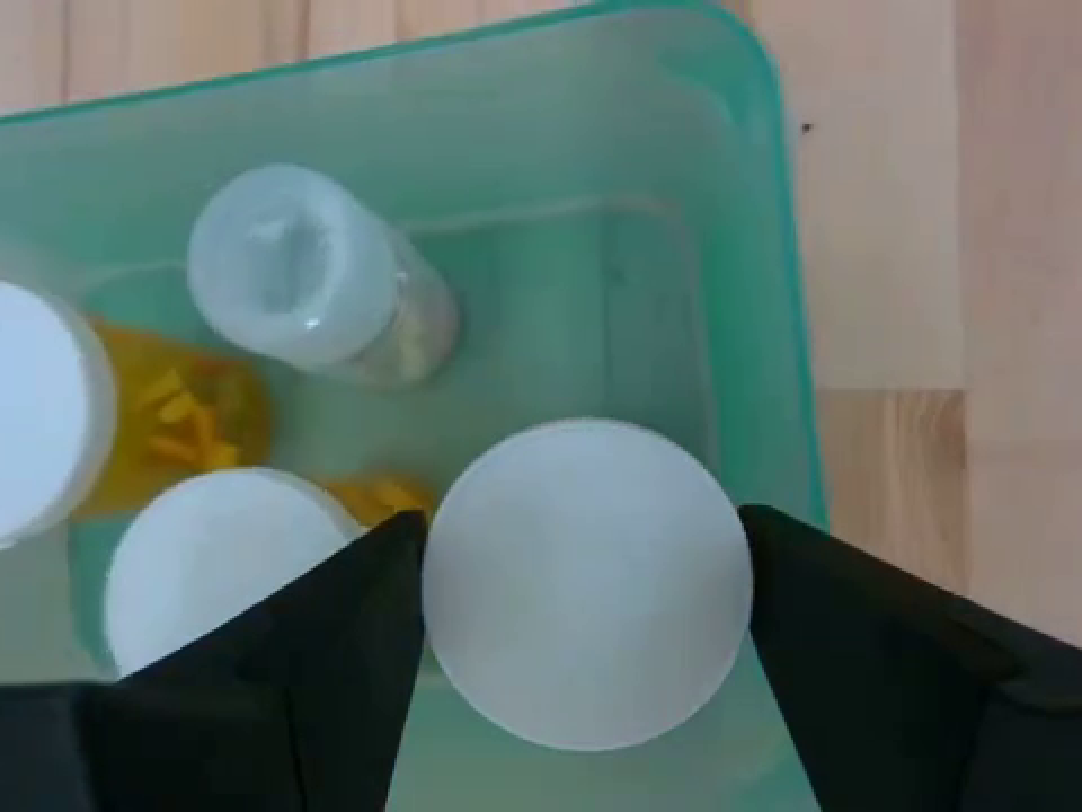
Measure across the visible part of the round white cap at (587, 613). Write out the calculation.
Actual span ~ 4.4 cm
Edges: (587, 420), (587, 749)
Span in pixels = 749 - 420 = 329 px
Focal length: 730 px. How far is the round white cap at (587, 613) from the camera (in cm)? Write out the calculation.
Distance from the camera = focal length * actual span / span in pixels = 730 * 4.4 / 329 = 9.8 cm
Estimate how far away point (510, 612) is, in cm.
9.9
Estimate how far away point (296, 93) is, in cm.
12.6
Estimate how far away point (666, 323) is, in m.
0.17
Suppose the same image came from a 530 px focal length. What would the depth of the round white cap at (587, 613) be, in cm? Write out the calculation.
Distance from the camera = focal length * actual span / span in pixels = 530 * 4.4 / 329 = 7.1 cm
